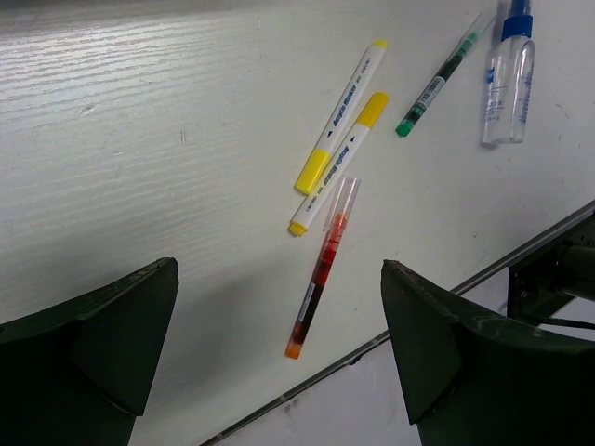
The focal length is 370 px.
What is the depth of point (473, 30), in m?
0.310
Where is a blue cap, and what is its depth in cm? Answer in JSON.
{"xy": [519, 22], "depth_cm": 30.8}
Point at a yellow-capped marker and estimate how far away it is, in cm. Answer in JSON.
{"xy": [325, 148], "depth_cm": 25.1}
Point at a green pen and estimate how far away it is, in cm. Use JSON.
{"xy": [480, 25], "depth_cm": 31.3}
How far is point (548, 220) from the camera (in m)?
0.436
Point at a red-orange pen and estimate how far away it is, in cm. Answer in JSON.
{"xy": [348, 188], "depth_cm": 27.1}
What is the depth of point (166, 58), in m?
0.196
